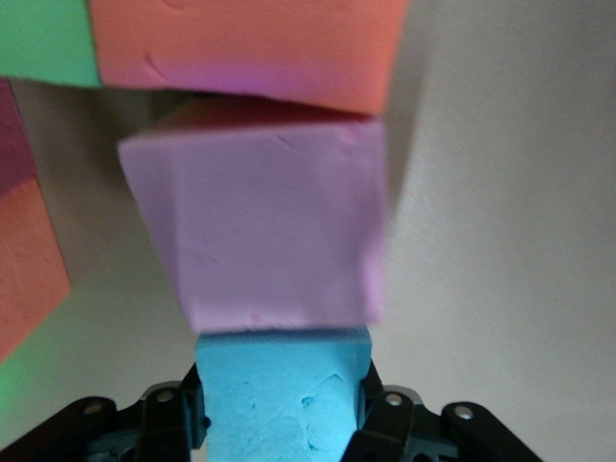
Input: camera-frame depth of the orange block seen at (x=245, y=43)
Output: approx. 3 in
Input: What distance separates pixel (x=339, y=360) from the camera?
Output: approx. 5 in
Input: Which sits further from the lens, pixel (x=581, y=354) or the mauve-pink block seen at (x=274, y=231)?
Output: pixel (x=581, y=354)
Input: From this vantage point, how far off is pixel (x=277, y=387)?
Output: approx. 5 in
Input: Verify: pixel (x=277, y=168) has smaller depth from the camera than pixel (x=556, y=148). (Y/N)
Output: Y
